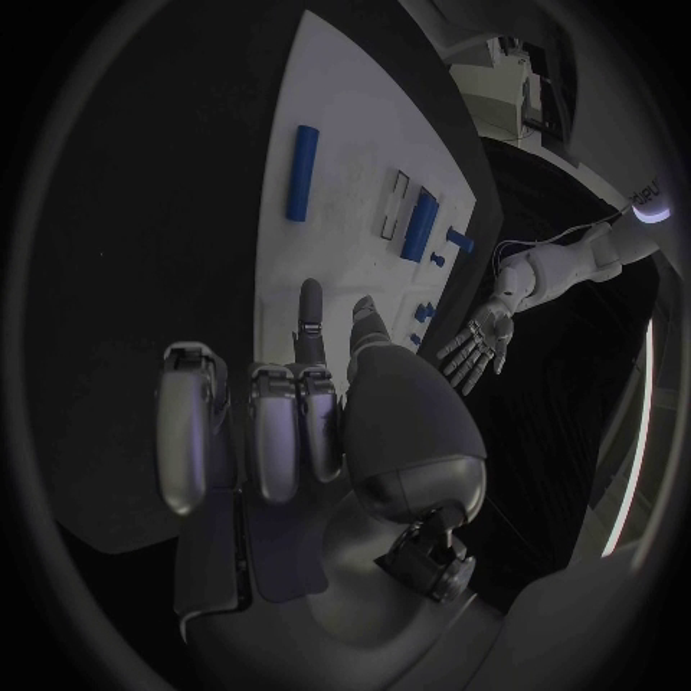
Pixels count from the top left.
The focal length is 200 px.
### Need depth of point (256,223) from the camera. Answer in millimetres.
118 mm.

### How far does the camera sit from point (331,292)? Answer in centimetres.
18.6 cm.

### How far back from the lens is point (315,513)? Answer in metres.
0.063 m.

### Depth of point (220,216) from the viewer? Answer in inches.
4.0 in.

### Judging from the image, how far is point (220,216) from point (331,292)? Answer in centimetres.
11.2 cm.

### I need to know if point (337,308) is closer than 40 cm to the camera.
Yes.

